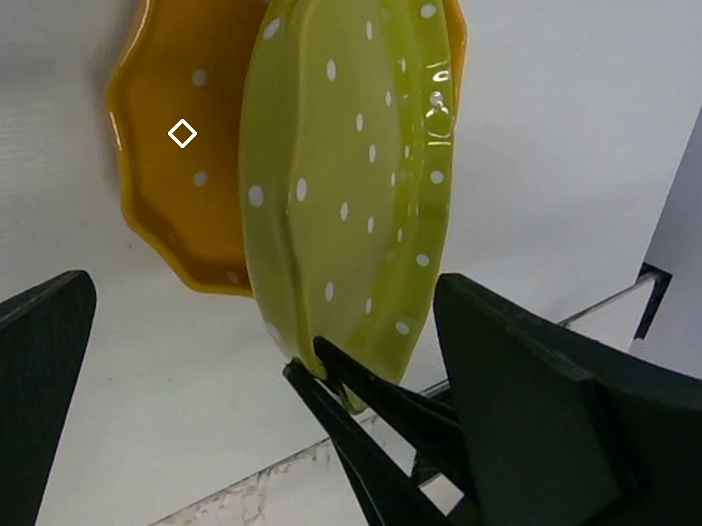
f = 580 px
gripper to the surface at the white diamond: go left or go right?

left

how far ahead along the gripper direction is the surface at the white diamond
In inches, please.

approximately 4.0 inches

